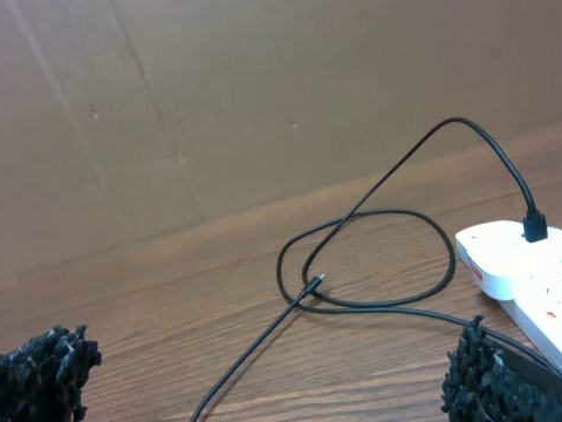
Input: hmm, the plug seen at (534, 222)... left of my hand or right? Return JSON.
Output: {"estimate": "right"}
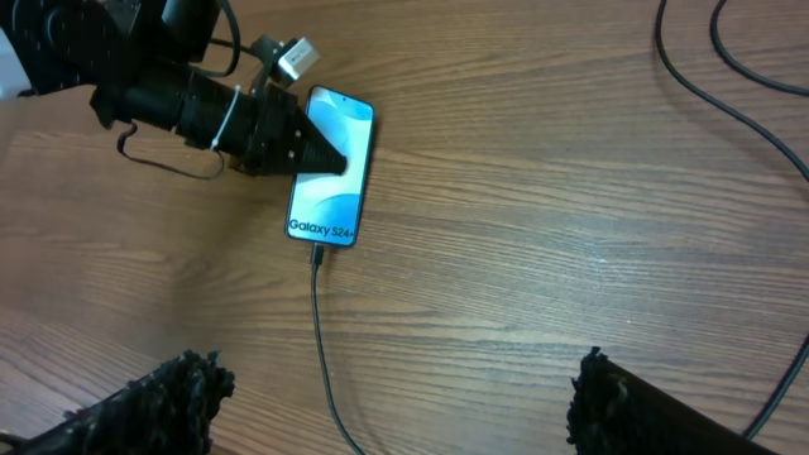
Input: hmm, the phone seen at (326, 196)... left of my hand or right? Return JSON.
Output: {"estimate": "left"}
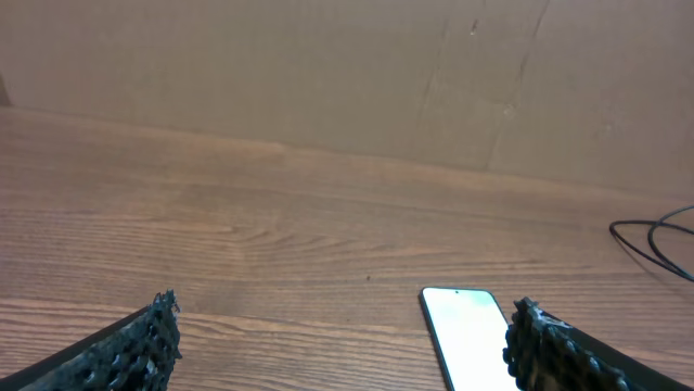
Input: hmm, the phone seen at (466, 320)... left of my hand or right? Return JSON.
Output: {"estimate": "right"}
